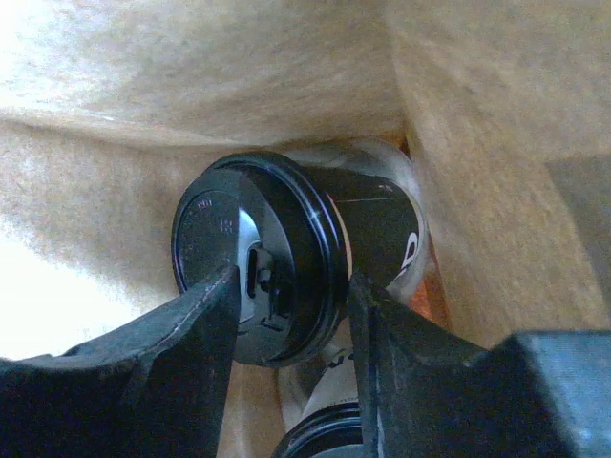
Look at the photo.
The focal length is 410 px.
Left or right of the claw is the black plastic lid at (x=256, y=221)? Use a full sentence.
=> The black plastic lid at (x=256, y=221) lies to the gripper's left.
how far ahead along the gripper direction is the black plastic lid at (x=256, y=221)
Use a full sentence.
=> In the pointing direction, the distance still to close between the jaws and the black plastic lid at (x=256, y=221) is 1.4 centimeters.
